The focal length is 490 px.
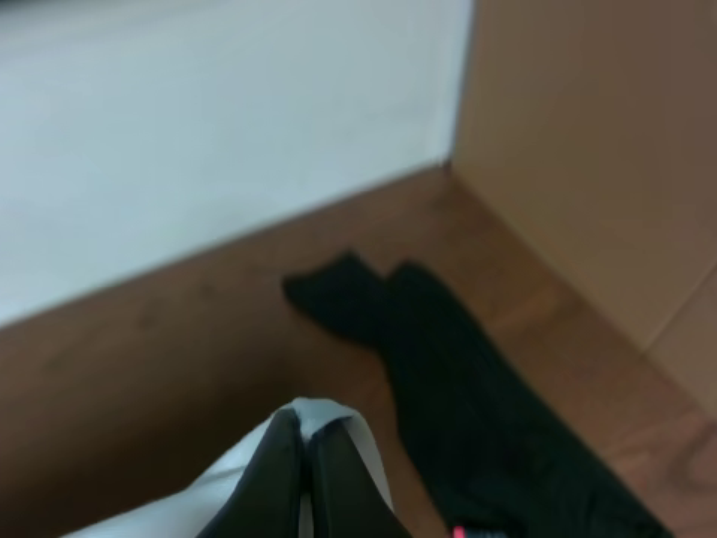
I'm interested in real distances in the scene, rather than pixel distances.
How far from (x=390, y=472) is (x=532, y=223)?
1.314ft

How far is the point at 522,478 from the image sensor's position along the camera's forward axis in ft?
1.697

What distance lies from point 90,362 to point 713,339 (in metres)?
0.731

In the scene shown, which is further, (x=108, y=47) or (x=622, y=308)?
(x=622, y=308)

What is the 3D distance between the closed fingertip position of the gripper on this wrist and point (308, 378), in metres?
0.521

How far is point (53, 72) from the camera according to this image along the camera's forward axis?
0.466 meters

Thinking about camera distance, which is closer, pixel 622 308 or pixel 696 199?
pixel 696 199

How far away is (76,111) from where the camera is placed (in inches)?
19.78

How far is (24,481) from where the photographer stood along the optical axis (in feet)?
1.689

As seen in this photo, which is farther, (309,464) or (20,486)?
(20,486)

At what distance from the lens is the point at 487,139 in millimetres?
732

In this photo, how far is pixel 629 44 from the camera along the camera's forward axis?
0.496 metres

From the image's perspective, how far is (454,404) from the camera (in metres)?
0.570

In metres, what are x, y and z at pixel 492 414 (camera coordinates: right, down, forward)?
(0.149, 0.164, 0.564)

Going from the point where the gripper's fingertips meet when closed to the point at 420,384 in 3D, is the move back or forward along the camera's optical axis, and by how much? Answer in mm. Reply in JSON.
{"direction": "forward", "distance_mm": 491}

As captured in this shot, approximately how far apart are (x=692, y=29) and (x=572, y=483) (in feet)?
1.443

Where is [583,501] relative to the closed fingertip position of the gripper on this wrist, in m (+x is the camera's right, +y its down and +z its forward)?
(0.236, 0.201, 0.420)

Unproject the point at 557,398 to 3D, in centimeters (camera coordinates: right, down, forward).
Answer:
(23.0, 15.1, 59.0)

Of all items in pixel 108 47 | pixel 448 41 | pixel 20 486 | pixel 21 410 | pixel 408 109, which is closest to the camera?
pixel 108 47

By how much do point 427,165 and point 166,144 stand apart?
0.443 meters

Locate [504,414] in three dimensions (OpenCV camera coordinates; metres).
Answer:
(0.162, 0.164, 0.566)

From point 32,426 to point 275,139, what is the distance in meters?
0.481

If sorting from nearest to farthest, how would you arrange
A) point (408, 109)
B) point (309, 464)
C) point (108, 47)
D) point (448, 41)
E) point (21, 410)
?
point (309, 464), point (108, 47), point (21, 410), point (448, 41), point (408, 109)

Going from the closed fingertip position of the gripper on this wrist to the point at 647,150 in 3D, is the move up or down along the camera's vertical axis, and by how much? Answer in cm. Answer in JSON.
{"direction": "up", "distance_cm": 15.6}

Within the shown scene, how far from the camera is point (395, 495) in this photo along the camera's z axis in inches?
20.38

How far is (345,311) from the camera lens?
653 millimetres

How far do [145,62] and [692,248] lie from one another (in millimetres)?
604
